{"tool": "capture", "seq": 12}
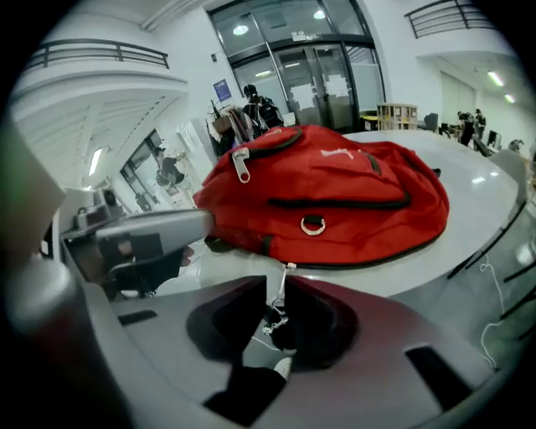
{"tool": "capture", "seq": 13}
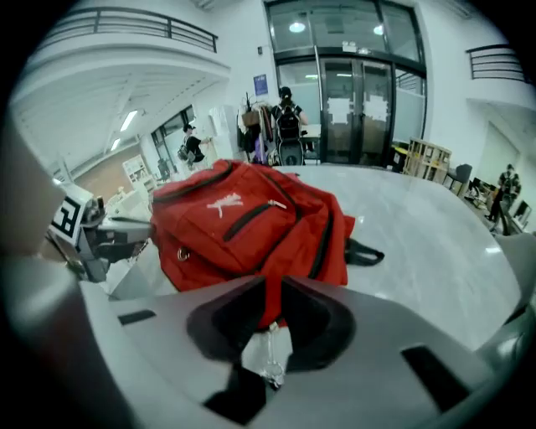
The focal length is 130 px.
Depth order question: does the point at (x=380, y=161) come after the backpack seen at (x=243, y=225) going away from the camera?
yep
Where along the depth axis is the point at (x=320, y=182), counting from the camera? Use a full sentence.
The point at (x=320, y=182) has a depth from the camera of 432 millimeters.
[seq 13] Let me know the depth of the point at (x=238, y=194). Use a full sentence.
Seen from the camera, the point at (x=238, y=194) lies at a depth of 272 millimeters.
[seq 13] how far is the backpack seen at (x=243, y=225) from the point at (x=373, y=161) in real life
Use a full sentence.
In the real scene, the point at (x=373, y=161) and the backpack seen at (x=243, y=225) are separated by 3654 millimeters, point to point.
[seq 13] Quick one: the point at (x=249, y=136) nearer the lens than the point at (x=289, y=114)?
nope
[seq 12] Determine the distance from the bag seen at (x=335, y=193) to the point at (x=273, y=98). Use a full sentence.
The bag seen at (x=335, y=193) and the point at (x=273, y=98) sit about 3344 millimeters from each other.
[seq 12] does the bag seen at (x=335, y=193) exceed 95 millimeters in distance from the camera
yep
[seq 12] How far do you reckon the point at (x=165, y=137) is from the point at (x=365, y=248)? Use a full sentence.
The real-world distance between the point at (x=165, y=137) and the point at (x=365, y=248) is approximately 4100 millimeters.
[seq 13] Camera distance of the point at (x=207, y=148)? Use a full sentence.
The camera sees the point at (x=207, y=148) at a depth of 2715 millimeters.
